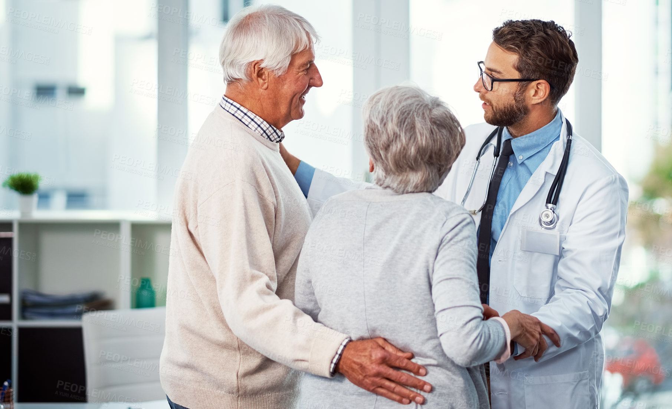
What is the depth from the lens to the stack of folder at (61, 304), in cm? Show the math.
Edges: (21, 304), (113, 304)
True span parallel to the image plane ≈ 30.0 cm
Span in pixels = 113 − 21 = 92 px
Focal length ≈ 1420 px
Distance = focal length × true span ÷ span in pixels = 1420 × 30.0 ÷ 92 = 463.0 cm
